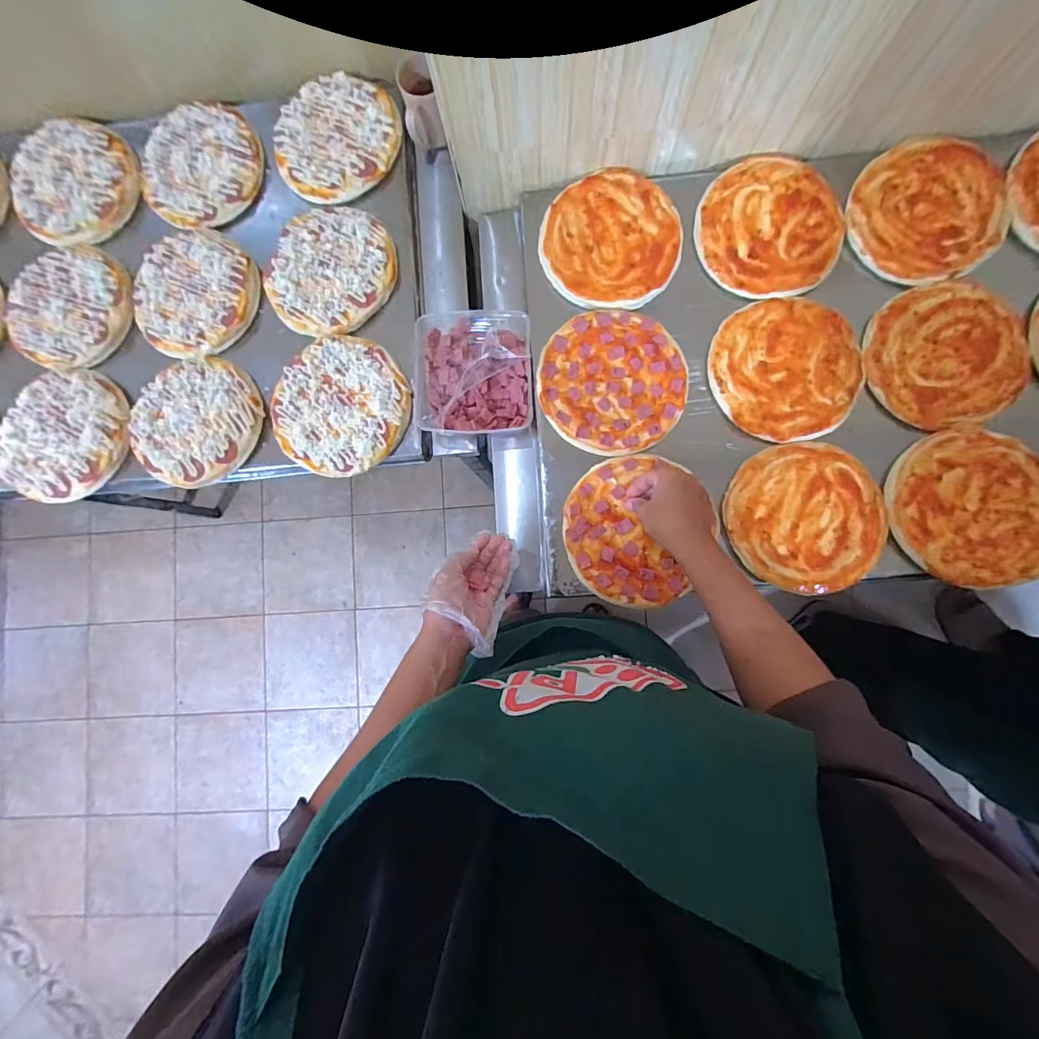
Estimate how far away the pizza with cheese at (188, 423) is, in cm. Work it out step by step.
Edge pixels: (128, 423), (264, 423)
True span ≈ 19.9 cm
Span in the image = 264 − 128 = 136 px
Focal length ≈ 450 px
Distance from the camera = focal length × true span / span in the image = 450 × 19.9 / 136 = 65.8 cm
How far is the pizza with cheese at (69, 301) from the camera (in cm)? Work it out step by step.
Edge pixels: (6, 311), (133, 311)
True span ≈ 19.9 cm
Span in the image = 133 − 6 = 127 px
Distance from the camera = focal length × true span / span in the image = 450 × 19.9 / 127 = 70.5 cm
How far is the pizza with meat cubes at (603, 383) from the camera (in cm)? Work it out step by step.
Edge pixels: (536, 383), (688, 383)
True span ≈ 21.1 cm
Span in the image = 688 − 536 = 152 px
Distance from the camera = focal length × true span / span in the image = 450 × 21.1 / 152 = 62.5 cm
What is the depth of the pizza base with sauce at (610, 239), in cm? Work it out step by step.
Edge pixels: (538, 239), (682, 239)
True span ≈ 20.5 cm
Span in the image = 682 − 538 = 144 px
Distance from the camera = focal length × true span / span in the image = 450 × 20.5 / 144 = 64.1 cm
